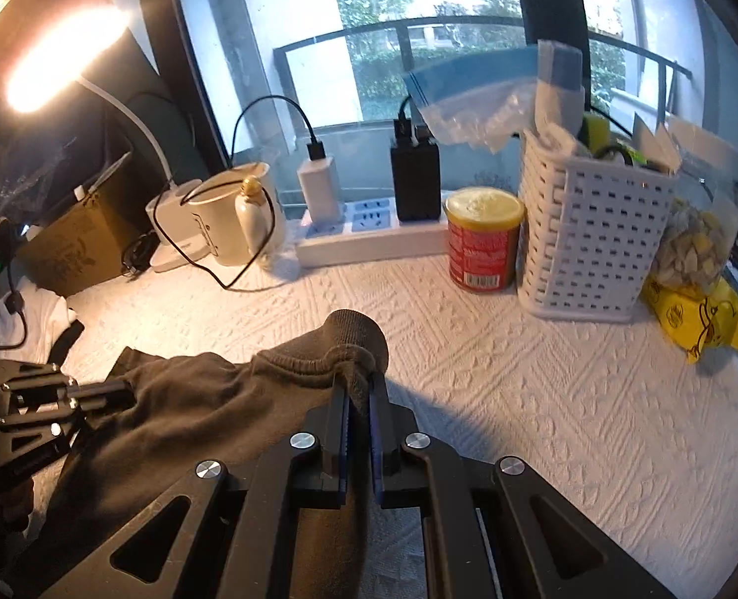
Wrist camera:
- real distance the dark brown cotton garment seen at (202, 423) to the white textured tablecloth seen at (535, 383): 18.7 cm.
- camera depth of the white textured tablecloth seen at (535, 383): 15.7 cm.
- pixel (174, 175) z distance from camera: 32.3 cm.
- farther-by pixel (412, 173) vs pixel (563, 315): 4.2 cm.
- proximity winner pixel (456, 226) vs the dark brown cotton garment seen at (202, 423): The dark brown cotton garment seen at (202, 423).
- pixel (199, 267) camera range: 30.7 cm.
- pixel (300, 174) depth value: 23.9 cm.
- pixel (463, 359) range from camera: 18.1 cm.
